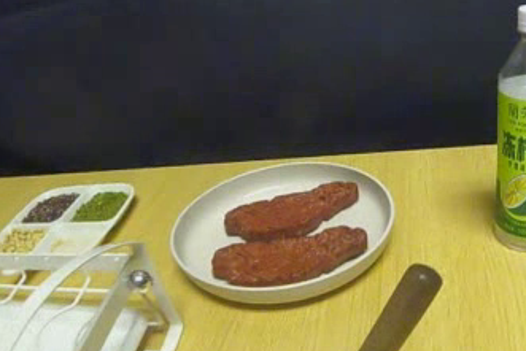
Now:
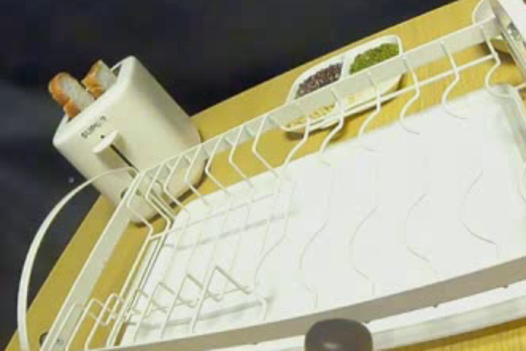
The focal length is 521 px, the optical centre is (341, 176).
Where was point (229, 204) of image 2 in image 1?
out of view
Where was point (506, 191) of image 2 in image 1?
out of view
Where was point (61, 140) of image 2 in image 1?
out of view
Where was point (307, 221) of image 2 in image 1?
out of view
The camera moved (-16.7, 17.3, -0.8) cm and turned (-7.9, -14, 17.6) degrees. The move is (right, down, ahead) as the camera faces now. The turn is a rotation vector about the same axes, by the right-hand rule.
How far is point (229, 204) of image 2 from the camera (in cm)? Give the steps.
Same point in image 1: out of view, so can't triangulate
Depth ≈ 50.6 cm
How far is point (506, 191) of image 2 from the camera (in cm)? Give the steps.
Same point in image 1: out of view, so can't triangulate
Depth ≈ 33.7 cm
